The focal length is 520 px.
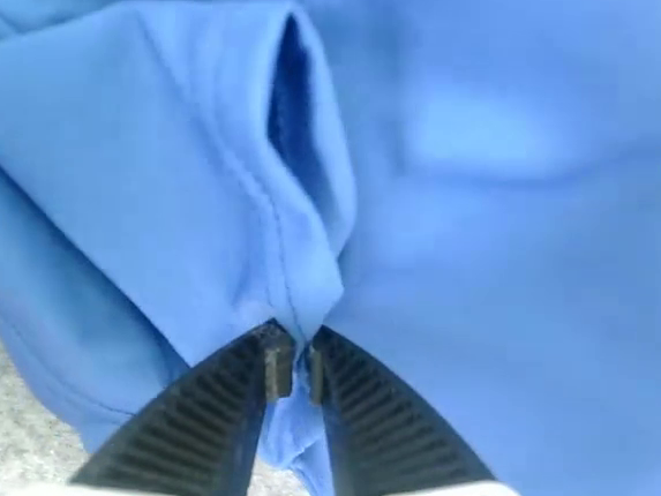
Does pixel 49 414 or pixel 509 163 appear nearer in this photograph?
pixel 509 163

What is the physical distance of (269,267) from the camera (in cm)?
12.6

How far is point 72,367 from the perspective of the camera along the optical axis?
5.45 inches

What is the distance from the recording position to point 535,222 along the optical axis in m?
0.13

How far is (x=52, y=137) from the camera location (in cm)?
12.0

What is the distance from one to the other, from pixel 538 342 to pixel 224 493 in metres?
0.10

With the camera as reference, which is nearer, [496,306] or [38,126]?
[38,126]

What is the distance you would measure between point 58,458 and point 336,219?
5.92 inches

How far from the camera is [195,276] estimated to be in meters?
0.13

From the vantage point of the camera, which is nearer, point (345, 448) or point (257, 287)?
point (345, 448)

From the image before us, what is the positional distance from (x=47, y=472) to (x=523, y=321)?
7.23 inches

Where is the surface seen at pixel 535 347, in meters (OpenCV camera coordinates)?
(0.058, 0.028, 0.146)

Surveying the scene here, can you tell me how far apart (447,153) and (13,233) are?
107 mm

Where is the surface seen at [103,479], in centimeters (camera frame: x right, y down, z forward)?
(-3.4, 3.5, 7.9)

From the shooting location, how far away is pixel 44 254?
13.2 cm

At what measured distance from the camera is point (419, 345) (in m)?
0.15

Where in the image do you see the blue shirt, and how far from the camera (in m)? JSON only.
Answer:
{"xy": [473, 147], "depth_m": 0.121}

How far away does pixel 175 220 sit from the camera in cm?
12.8
